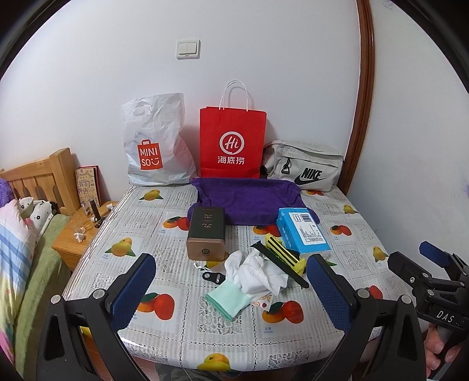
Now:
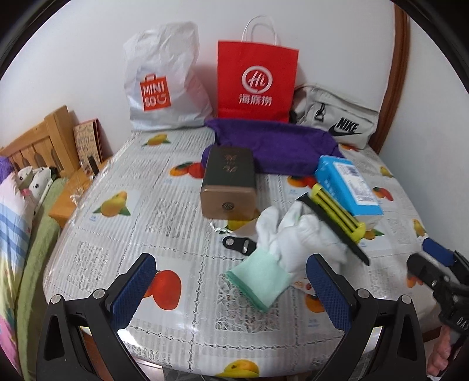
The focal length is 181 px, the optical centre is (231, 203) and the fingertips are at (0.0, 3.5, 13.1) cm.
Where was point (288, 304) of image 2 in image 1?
[248, 317]
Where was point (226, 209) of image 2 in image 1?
[204, 253]
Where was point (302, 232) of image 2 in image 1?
[250, 267]
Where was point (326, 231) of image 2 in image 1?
[271, 266]
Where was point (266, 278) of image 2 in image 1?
[232, 298]
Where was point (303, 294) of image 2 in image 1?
[260, 310]
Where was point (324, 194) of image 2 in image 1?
[273, 240]
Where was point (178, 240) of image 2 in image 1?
[171, 274]
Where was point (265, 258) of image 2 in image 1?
[231, 286]
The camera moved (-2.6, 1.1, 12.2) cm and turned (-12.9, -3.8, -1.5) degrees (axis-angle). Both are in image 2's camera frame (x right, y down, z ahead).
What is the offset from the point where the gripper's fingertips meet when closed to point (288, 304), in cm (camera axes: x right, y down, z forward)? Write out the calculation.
Same point in image 1: (248, 317)
Lens distortion: too large to triangulate
Depth by eye ~ 19.8 cm
Right of the camera ~ 7.3 cm
Down from the camera ~ 13.0 cm
Offset = (right, down, depth) - fingertips = (7.3, 13.0, 19.8) - (0.0, 3.5, 13.1) = (7.3, 9.5, 6.7) cm
Between the fingers? no
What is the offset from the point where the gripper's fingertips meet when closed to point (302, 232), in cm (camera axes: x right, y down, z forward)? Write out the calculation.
Same point in image 1: (250, 267)
Lens distortion: too large to triangulate
Depth by eye ~ 18.4 cm
Right of the camera ~ 7.7 cm
Down from the camera ~ 3.1 cm
Offset = (right, down, depth) - fingertips = (7.7, 3.1, 18.4) - (0.0, 3.5, 13.1) = (7.7, -0.4, 5.3) cm
Between the fingers? no
